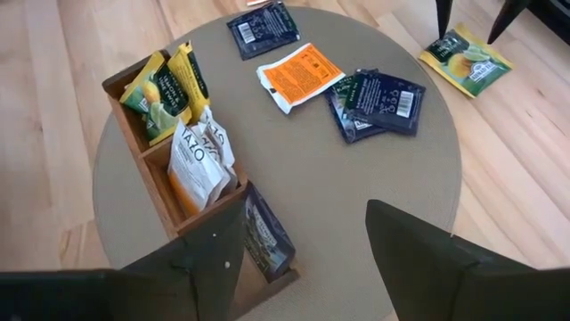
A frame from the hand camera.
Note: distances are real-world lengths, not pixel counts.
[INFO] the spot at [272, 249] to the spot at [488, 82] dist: 0.28 m
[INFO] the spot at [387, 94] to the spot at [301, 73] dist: 0.10 m
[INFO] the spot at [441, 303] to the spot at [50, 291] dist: 0.07 m
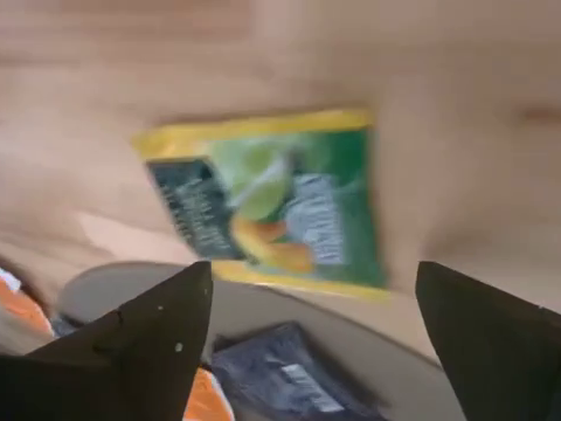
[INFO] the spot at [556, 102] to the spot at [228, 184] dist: 0.09 m
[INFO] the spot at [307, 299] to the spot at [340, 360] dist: 0.04 m
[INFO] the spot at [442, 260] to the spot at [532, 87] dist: 0.05 m
